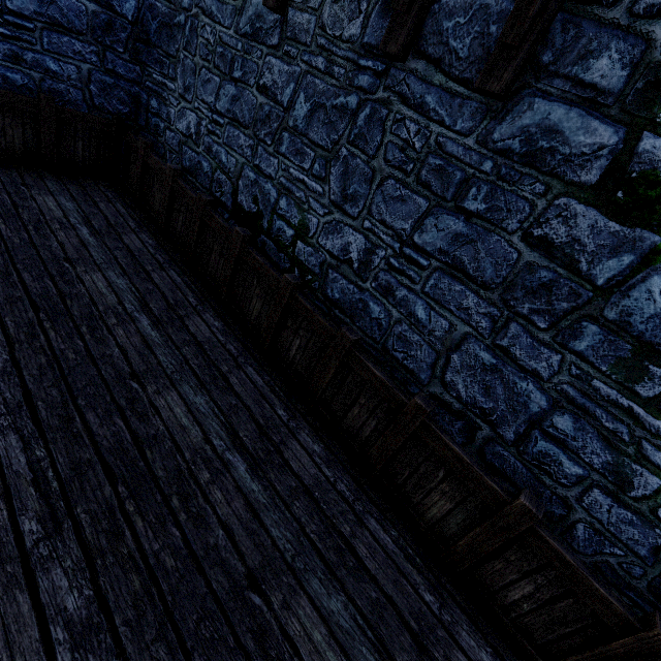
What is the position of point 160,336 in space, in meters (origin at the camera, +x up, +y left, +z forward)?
(-0.06, 1.86, 3.61)

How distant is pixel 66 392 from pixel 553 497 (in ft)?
13.0

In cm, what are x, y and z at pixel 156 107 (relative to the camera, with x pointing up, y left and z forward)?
(366, 286, 543)

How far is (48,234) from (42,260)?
60 cm

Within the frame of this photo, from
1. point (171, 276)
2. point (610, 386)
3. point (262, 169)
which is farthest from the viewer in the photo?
point (171, 276)

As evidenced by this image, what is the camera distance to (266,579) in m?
2.28

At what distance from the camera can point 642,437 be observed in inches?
85.7

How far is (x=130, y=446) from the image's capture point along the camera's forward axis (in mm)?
2584

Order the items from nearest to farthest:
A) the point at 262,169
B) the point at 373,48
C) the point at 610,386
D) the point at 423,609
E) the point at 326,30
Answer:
the point at 610,386 → the point at 423,609 → the point at 373,48 → the point at 326,30 → the point at 262,169

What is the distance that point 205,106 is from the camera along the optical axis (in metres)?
4.64

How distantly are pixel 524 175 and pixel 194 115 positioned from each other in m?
4.65

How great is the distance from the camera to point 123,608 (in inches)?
74.0

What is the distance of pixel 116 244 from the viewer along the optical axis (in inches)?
181

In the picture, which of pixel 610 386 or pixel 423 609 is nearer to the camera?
pixel 610 386

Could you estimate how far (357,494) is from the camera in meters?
3.11

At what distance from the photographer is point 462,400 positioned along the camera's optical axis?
2.92 metres

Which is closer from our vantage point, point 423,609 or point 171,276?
point 423,609

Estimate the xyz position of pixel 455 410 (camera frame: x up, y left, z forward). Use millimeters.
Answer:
(-719, -1128, 2971)

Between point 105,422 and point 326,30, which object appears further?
point 326,30

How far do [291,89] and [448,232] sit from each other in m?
2.44

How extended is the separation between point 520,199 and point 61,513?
375cm

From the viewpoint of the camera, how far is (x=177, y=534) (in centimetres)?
226

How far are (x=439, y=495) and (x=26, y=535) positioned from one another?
2.90 metres
